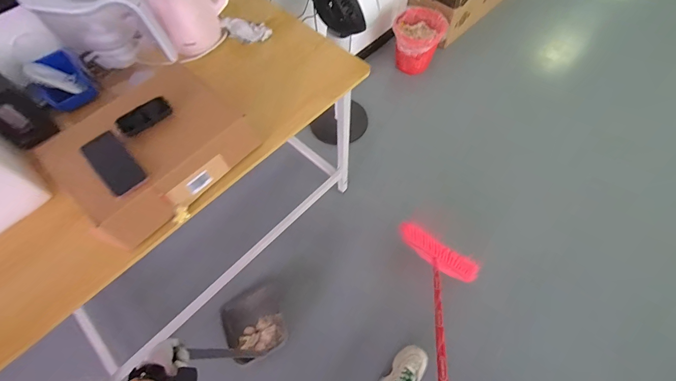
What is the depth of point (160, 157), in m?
0.68
